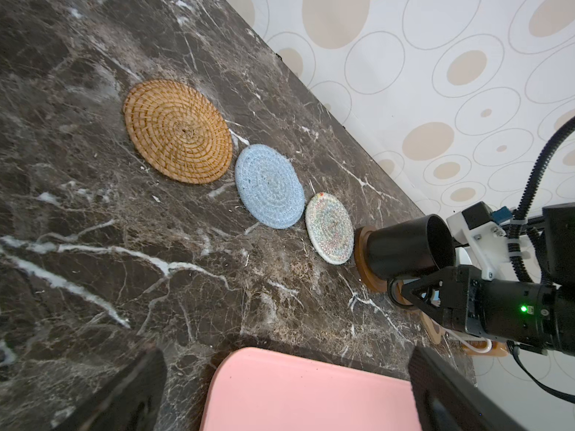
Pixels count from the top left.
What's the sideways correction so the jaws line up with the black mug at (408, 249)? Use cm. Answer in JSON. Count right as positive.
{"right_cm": 17.1}
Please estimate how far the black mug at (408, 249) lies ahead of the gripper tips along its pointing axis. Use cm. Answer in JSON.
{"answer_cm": 22.8}
